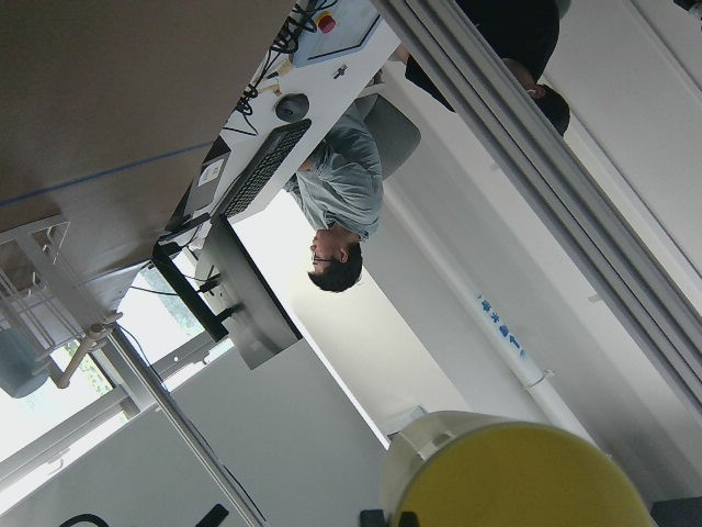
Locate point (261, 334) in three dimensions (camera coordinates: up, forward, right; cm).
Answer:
(-16.0, 119.9, -21.1)

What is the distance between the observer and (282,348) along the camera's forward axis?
1144 mm

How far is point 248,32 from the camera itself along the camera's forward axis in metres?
0.619

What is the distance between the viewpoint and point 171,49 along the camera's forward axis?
0.552 m

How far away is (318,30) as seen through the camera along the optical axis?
890 millimetres

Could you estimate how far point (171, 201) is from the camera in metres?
0.931

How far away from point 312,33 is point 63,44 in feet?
1.707

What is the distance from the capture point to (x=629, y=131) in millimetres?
2175

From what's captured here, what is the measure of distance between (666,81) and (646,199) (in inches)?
19.48

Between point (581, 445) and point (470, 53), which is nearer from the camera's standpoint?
point (581, 445)

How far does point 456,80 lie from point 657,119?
2000mm

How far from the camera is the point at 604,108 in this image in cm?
219.4

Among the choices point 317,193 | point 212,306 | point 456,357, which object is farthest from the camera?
point 456,357

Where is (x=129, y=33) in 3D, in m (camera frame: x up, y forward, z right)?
(0.224, 0.490, -0.213)

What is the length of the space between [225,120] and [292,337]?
1.570 feet

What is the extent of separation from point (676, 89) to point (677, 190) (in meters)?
0.418

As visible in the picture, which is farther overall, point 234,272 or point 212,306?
point 212,306

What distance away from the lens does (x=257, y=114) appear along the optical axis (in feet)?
3.645

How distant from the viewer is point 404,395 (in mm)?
2694

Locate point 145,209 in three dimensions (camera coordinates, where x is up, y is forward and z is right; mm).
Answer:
(99, 883, -357)

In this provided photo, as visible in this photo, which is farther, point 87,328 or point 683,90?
point 683,90

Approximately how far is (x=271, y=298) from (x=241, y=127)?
1.235 ft

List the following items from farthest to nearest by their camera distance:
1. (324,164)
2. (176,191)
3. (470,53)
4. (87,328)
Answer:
(324,164)
(176,191)
(87,328)
(470,53)
